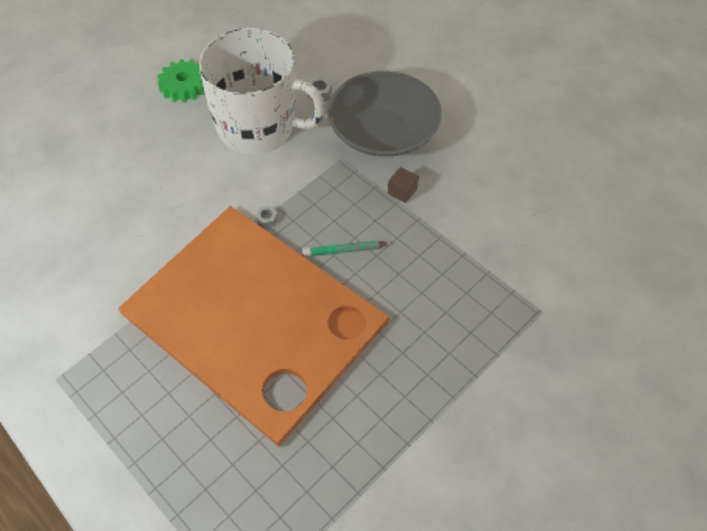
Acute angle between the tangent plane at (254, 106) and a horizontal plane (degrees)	89
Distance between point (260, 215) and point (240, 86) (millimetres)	171
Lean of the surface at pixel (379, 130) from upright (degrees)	90
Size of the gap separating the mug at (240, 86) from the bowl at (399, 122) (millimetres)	8
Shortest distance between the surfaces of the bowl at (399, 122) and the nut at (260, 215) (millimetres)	102
